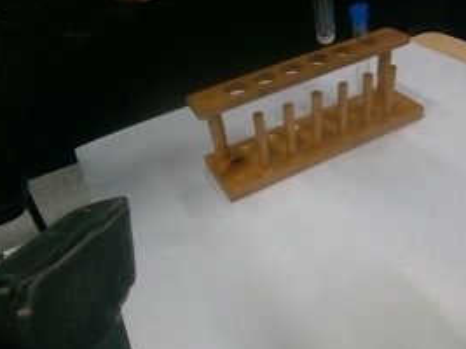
How far does the wooden tube rack at pixel [257, 161] extend at its longest?
19.7 cm
How wide is the wooden tube rack at pixel [257, 161], for grasping purposes?
10.2 cm
Quick one: depth of the blue cap at pixel [360, 13]?
36.9 cm
